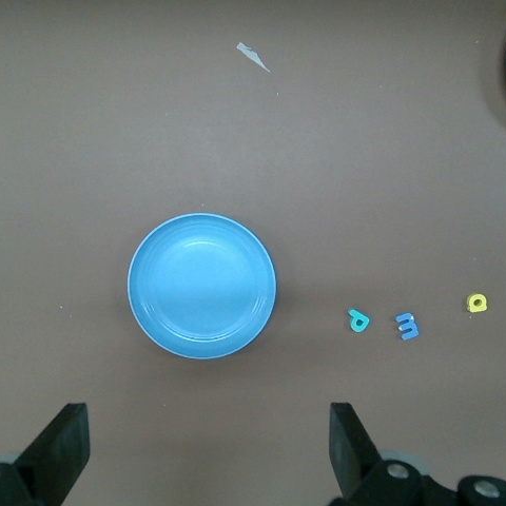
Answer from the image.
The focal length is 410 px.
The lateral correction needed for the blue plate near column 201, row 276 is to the left.
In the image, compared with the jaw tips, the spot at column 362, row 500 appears lower.
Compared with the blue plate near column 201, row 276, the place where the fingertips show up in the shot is lower.
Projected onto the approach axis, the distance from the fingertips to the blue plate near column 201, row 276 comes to 40 centimeters.
